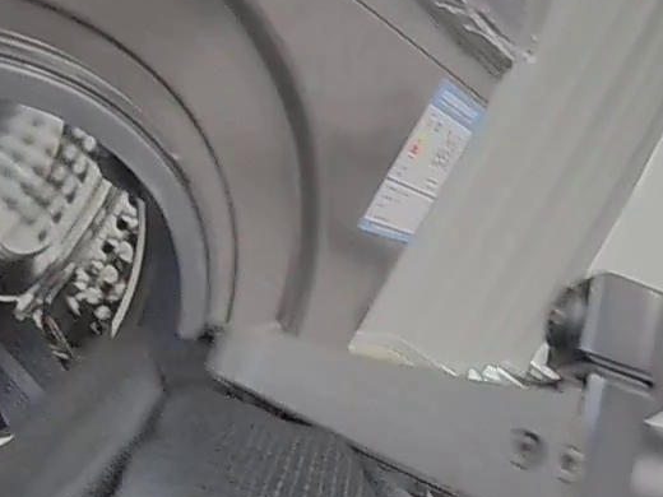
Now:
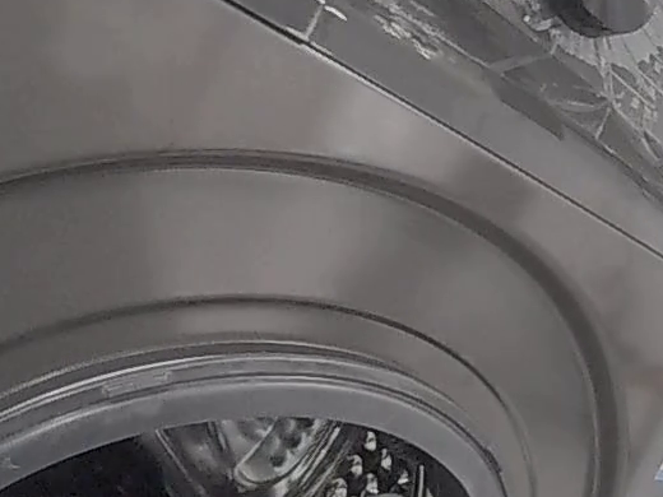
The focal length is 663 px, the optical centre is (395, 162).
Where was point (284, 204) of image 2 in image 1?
out of view
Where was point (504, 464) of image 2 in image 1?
[195, 179]
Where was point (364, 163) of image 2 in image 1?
out of view
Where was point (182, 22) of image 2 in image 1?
out of view
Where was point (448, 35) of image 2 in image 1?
out of view
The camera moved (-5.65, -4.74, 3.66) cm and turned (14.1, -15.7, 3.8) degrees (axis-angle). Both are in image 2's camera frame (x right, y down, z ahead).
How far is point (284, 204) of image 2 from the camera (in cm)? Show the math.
In image 1: out of view, so can't triangulate
Depth by eye ≈ 20.4 cm
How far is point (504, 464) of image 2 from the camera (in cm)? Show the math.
In image 1: (195, 179)
Lens distortion: too large to triangulate
Depth by eye ≈ 29.2 cm
